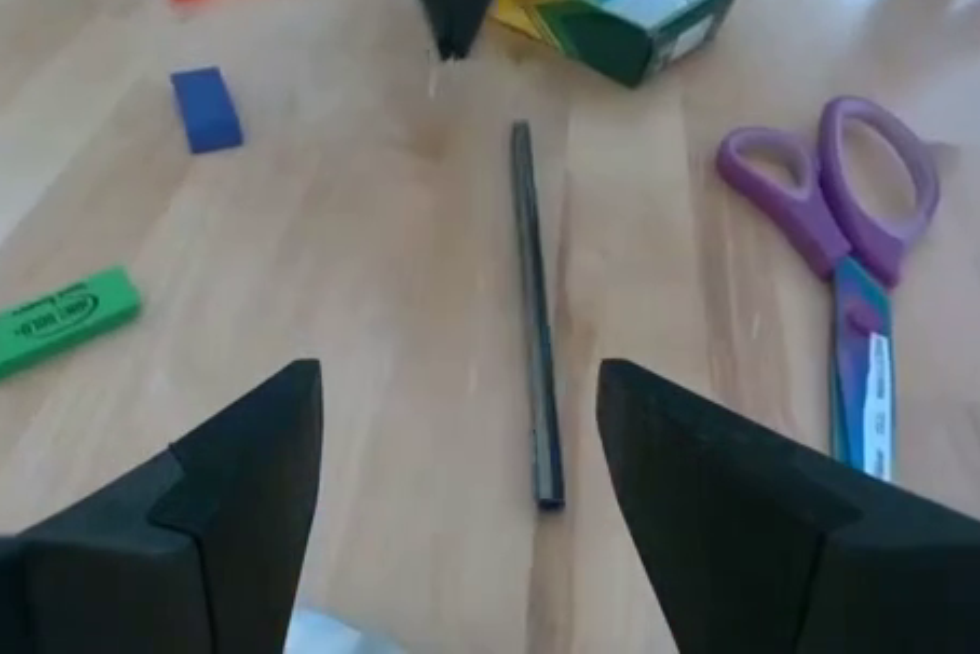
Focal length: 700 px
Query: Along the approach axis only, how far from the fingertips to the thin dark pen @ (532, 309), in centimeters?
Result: Approximately 10.7 cm.
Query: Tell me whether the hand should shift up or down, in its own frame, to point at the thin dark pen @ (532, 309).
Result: You'd move down.
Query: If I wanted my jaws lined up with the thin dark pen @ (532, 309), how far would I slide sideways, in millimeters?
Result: It's 31 mm to the right.
